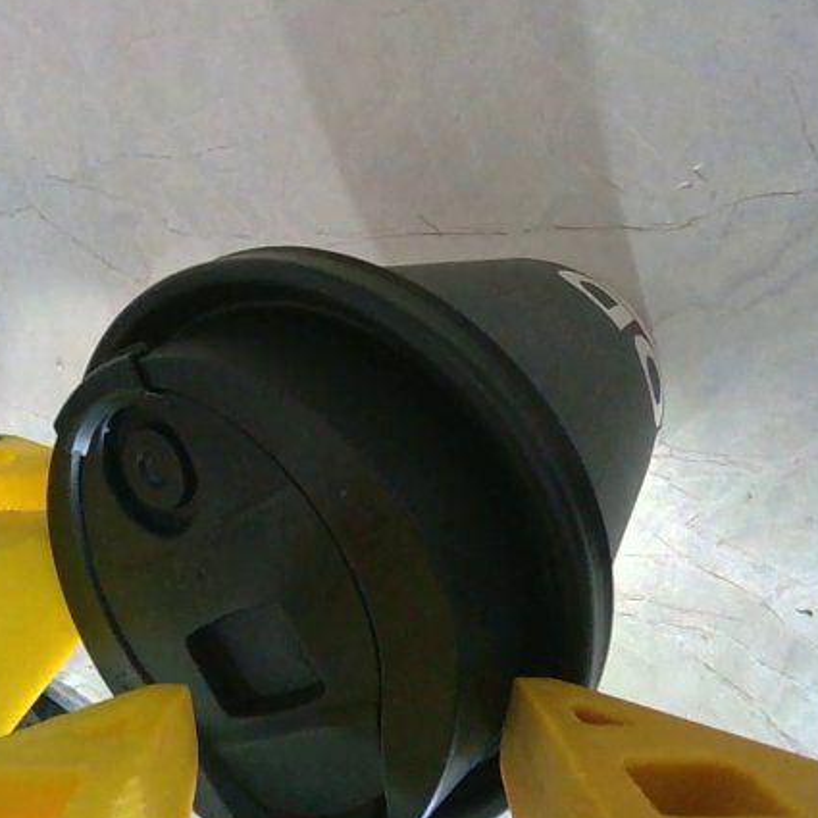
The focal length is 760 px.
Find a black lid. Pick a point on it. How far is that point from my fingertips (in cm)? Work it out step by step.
Where the fingertips would meet: at (349, 724), depth ≈ 9.3 cm
Black lid: at (322, 509), depth ≈ 8.4 cm
Ahead = object depth - fingertip depth = 8.4 - 9.3 = -0.9 cm
Right of the fingertips ≈ -0.3 cm
Down from the fingertips ≈ -2.7 cm
Distance = √(ahead² + right² + down²) = √((-0.9)² + (-0.3)² + (-2.7)²) = 2.9 cm
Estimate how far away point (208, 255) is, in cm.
24.1
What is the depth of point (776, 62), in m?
0.147
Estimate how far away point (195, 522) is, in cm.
9.7
